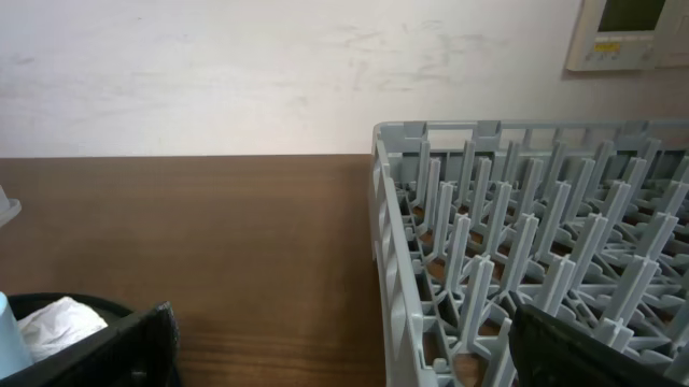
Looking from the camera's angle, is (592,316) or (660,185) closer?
(592,316)

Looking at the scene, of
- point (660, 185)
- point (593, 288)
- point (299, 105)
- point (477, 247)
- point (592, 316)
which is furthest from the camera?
point (299, 105)

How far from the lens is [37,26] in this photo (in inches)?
21.17

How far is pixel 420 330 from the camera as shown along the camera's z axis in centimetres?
17.0

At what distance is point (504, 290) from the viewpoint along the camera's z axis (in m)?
0.305

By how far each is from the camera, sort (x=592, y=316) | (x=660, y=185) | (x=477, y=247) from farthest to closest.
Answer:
(x=660, y=185) → (x=477, y=247) → (x=592, y=316)

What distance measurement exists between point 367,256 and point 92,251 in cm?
31.8

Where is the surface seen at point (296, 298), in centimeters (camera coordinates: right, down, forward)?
(-4.3, 10.1, 33.2)

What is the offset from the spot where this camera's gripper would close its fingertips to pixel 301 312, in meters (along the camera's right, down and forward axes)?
(-0.036, 0.074, 0.221)

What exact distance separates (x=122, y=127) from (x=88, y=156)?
9.9 centimetres

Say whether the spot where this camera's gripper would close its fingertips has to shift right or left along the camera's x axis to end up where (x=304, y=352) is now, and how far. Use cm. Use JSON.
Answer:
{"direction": "left", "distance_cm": 3.0}

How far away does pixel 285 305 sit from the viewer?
0.324 meters

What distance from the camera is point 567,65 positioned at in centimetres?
55.0

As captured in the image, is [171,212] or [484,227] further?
[171,212]

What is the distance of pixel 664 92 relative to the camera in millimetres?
570

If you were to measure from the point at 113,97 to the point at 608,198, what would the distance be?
2.355 feet

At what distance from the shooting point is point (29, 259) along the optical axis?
1.277ft

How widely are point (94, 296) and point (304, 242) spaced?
0.215 metres

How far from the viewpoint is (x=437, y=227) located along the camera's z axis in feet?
1.180

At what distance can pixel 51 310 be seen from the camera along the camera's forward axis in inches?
11.28

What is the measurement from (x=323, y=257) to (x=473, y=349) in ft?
0.581

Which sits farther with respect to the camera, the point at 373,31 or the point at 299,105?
the point at 299,105

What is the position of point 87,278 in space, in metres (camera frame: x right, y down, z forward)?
(-0.264, 0.090, 0.359)

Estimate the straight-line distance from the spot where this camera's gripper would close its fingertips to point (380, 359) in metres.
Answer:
0.204

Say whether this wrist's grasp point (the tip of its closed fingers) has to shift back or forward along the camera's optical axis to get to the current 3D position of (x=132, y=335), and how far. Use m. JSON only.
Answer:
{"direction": "back", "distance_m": 0.019}

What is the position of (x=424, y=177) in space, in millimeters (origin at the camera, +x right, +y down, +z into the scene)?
(113, -20, 473)

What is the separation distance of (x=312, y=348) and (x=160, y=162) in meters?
0.476
